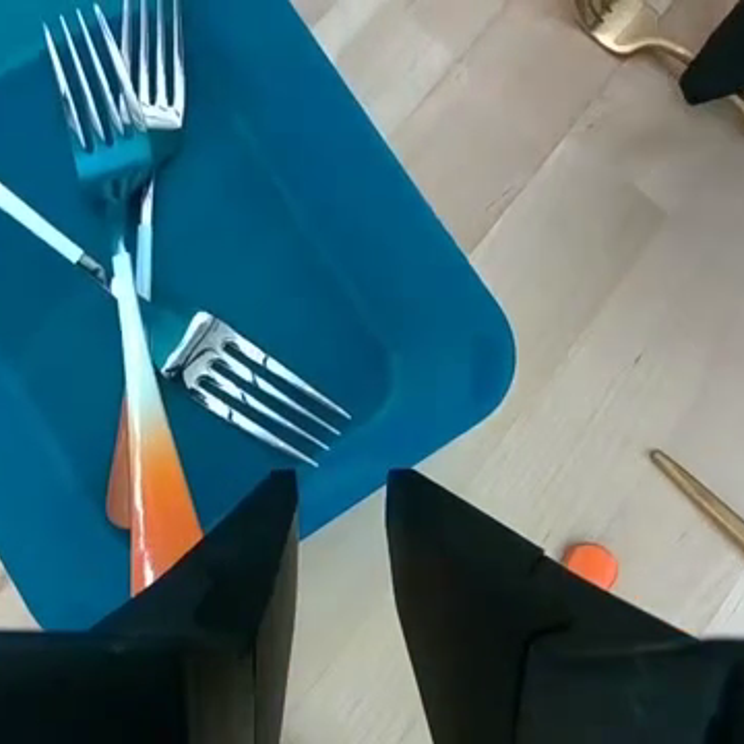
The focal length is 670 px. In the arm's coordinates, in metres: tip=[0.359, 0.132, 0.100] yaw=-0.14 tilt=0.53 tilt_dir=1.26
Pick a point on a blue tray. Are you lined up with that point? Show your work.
Blue tray: pixel (304, 246)
Spot straight below the gripper: (279, 495)
Error right in the picture ≈ 0.009 m
Error up in the picture ≈ 0.083 m
Picture right, in the arm's axes = (cos(yaw), sin(yaw)) = (cos(-0.14), sin(-0.14)) = (0.990, -0.140)
Picture up, in the arm's axes = (-sin(yaw), cos(yaw)) = (0.140, 0.990)
Move = error right × picture right + error up × picture up = 0.009 × (0.990, -0.140) + 0.083 × (0.140, 0.990) = (0.021, 0.081) m
New position = tip + move = (0.359, 0.132) + (0.021, 0.081) = (0.380, 0.213) m
Distance to move = √(0.021² + 0.081²) = 0.084 m
Lined up (within 0.02 m)? 0.084 ≥ 0.02, so no
